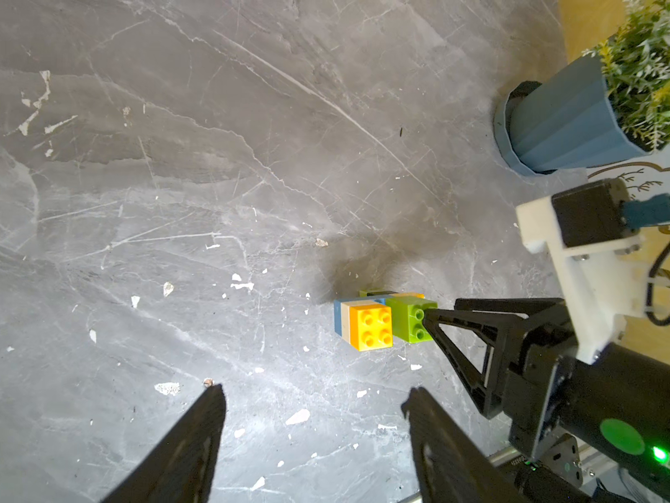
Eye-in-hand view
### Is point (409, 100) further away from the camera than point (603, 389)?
Yes.

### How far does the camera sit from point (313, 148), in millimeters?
329

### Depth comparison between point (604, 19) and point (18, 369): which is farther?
point (604, 19)

